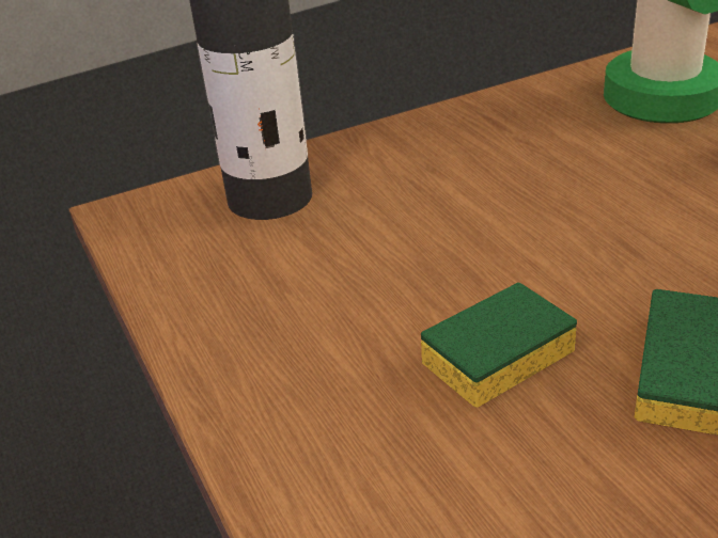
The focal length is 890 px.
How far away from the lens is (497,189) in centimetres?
78.6

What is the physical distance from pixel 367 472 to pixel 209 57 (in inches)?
13.88

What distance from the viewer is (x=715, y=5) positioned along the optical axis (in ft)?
2.660

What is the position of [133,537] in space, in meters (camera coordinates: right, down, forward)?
(-0.372, 0.443, 1.488)

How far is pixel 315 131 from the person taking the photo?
2669 millimetres

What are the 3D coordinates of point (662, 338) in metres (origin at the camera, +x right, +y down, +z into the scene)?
(0.195, 0.045, 0.566)

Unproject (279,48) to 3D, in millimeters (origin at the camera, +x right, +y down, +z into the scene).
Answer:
(-62, -172, 698)

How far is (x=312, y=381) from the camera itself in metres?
0.599

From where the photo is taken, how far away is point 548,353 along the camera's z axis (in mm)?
583

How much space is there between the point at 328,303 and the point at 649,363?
0.780ft

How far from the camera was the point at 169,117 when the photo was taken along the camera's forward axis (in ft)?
9.255

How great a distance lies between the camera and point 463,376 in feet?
1.841

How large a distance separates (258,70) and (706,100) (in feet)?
1.457

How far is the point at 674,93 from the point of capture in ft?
2.771

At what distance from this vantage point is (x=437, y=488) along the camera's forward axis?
1.689 feet

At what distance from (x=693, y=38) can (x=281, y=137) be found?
0.412 metres
